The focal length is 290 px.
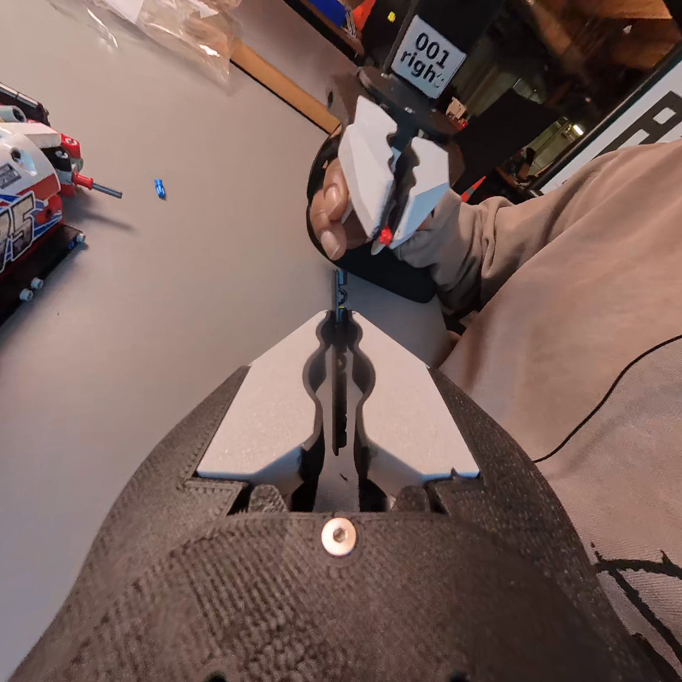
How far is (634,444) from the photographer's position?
0.162 m

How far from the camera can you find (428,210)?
0.141m

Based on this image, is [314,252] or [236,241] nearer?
[236,241]

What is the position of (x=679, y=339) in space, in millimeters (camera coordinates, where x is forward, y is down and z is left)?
(166, -1, -196)

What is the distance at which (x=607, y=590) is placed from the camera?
0.496 ft

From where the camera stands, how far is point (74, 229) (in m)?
0.160

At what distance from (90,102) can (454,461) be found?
366mm

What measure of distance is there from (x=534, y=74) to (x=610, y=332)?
666.1 centimetres

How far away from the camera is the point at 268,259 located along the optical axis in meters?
0.247

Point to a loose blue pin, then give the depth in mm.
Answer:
(159, 188), 217 mm

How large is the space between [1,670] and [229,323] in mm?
152

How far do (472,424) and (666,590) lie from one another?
6.45 inches

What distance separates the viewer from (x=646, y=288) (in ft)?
0.639

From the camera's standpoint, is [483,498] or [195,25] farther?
[195,25]

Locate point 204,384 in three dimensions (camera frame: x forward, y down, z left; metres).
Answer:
(0.157, 0.024, 0.075)

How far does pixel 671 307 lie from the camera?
0.587 ft

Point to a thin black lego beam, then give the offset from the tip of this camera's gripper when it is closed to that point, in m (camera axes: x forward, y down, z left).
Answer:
(339, 291), offset (-0.020, -0.008, 0.001)

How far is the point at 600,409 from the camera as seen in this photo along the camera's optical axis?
0.180 metres

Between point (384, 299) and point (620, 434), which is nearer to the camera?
point (620, 434)

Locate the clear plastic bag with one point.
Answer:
(177, 33)
